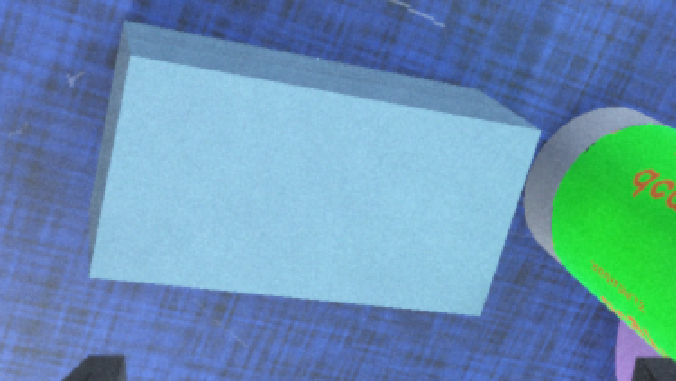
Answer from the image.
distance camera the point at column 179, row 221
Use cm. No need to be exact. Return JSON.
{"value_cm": 18}
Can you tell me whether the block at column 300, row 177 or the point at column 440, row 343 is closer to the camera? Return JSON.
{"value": "block at column 300, row 177"}
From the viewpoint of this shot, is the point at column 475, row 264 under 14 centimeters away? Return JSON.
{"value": false}
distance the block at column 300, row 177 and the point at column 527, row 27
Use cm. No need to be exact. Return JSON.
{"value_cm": 8}
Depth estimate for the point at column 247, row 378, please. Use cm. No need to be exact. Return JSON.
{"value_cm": 24}
